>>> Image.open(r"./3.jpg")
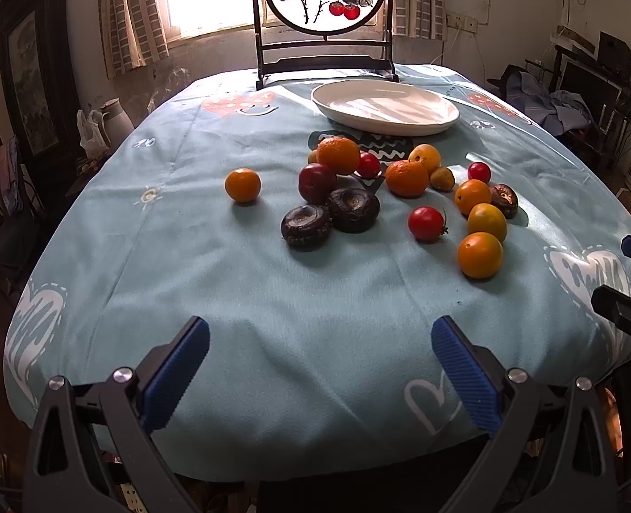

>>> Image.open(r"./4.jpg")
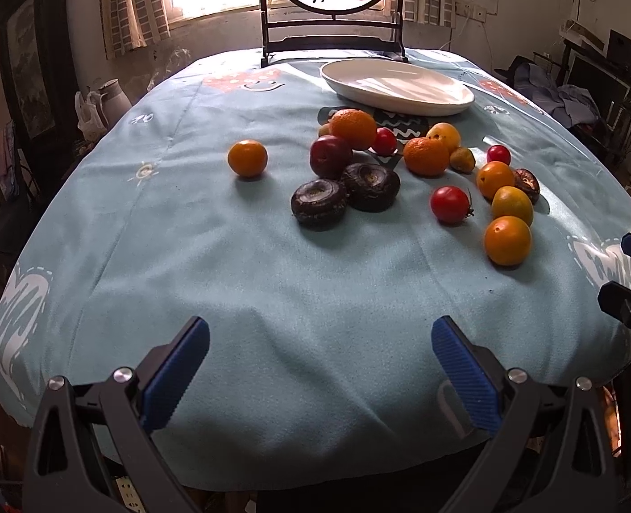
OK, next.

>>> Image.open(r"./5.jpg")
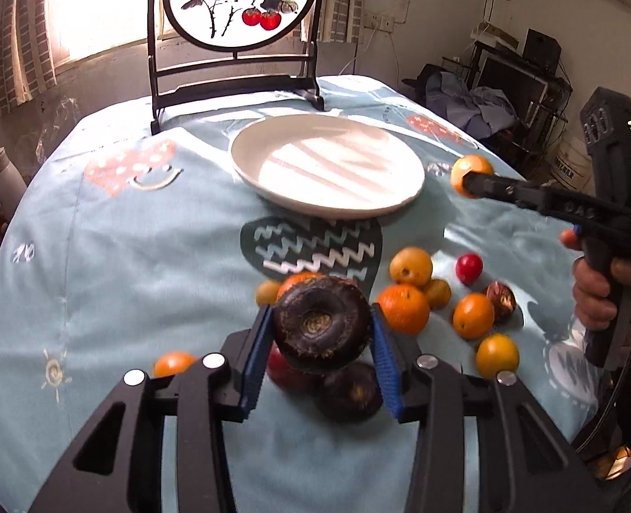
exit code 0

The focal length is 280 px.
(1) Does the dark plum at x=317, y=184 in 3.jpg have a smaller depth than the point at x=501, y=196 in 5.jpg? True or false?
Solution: False
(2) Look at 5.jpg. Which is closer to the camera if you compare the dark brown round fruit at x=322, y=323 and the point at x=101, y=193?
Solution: The dark brown round fruit at x=322, y=323
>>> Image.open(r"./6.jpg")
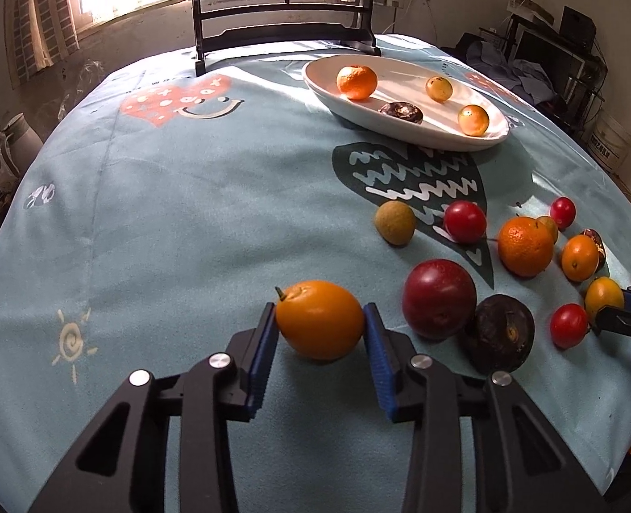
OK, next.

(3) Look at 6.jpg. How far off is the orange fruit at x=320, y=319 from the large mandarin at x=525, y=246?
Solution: Approx. 0.14 metres
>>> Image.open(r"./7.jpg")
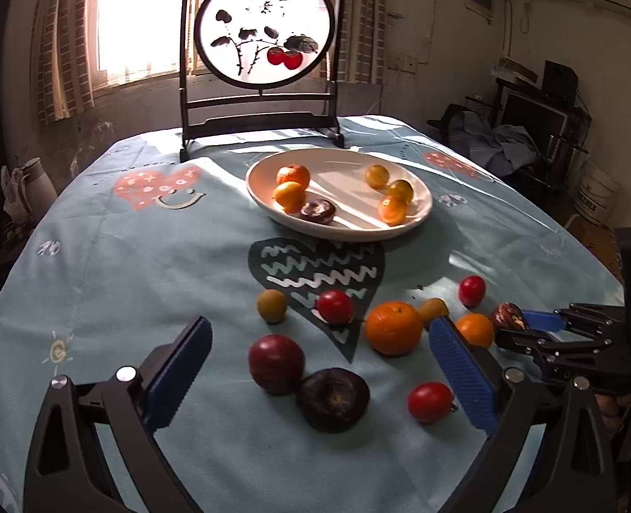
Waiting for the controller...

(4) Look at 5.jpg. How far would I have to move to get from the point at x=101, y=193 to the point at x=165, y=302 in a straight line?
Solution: Approx. 0.21 metres
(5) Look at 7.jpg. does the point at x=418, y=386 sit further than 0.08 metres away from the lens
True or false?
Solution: True
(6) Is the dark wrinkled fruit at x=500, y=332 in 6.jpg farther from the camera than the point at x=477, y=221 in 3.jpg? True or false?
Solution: False
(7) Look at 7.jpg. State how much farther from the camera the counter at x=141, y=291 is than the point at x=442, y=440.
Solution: Approx. 0.08 metres
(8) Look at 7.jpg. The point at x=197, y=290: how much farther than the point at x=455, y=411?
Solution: Approx. 0.08 metres
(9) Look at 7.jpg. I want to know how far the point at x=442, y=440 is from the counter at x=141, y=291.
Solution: Approx. 0.29 metres
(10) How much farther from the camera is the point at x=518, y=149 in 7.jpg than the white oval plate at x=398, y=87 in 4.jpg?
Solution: 0.53 metres
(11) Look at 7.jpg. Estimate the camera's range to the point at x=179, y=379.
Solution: Approx. 0.08 metres
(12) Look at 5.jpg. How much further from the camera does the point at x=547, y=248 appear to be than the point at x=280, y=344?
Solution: Approx. 0.18 metres
